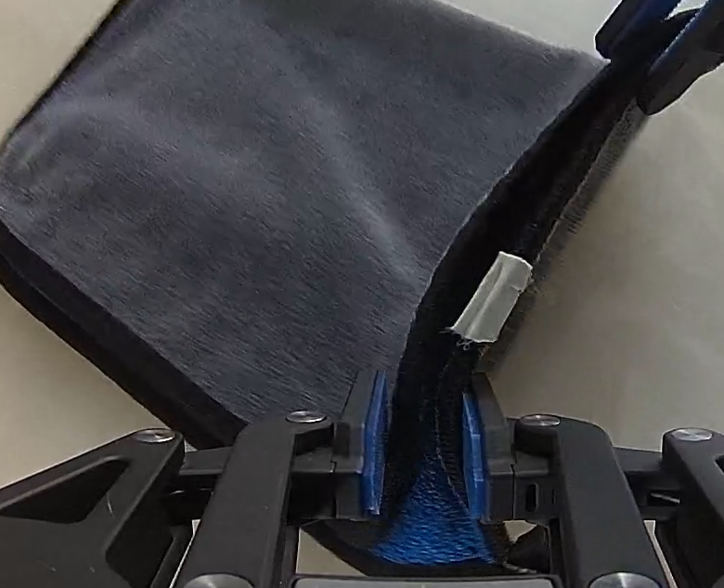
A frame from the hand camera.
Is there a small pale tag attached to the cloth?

Yes, a small pale tag sticks out from the cloth's edge.

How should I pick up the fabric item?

Pinch it gently by an edge.

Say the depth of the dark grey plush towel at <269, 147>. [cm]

26.6

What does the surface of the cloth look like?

It looks soft and fuzzy, with a short, plush nap.

